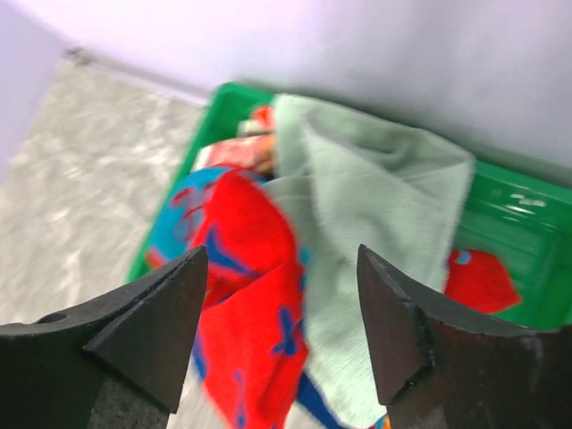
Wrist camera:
The pale green towel at <370, 180>, relative to the gripper: left side or right side?
right
In this image, how far are the gripper's fingertips from the red towel at <479, 283>, in centimetres? Digits only.
23.3
Where is the green crate at <517, 214> left-right relative to the gripper fingers, and how far, in centimetres? Digits only. Positive means left.
-20.9
find the forward offset of the pale green towel at <370, 180> from the fingertips along the approach axis
In centimetres, please. Digits only.
8.2
